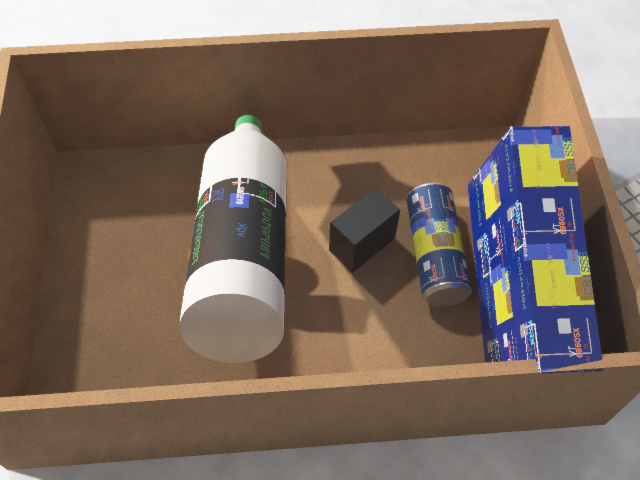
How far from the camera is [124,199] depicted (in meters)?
0.913

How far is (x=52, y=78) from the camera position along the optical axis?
0.838 m

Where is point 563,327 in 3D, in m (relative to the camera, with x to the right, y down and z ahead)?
(0.204, 0.073, 0.640)

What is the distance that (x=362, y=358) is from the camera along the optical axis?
0.812 m

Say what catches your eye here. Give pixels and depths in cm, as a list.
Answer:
- bottle [238,250]: 65.8 cm
- can [438,245]: 82.2 cm

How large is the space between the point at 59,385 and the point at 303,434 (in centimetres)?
26.5

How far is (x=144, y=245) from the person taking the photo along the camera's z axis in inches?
34.67

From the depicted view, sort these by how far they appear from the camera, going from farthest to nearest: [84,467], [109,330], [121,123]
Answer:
[121,123]
[109,330]
[84,467]

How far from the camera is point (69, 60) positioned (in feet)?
2.682

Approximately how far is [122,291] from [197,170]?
0.589ft

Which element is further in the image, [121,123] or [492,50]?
[121,123]

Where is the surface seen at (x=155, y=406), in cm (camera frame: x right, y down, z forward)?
(-13.5, 13.6, 62.7)

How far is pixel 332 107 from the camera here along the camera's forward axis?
917 millimetres

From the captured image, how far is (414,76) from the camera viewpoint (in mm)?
881

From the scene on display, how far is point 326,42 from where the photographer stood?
0.824 m

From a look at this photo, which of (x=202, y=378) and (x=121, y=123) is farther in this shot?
(x=121, y=123)

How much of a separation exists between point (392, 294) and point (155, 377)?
0.888ft

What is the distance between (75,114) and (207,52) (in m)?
0.186
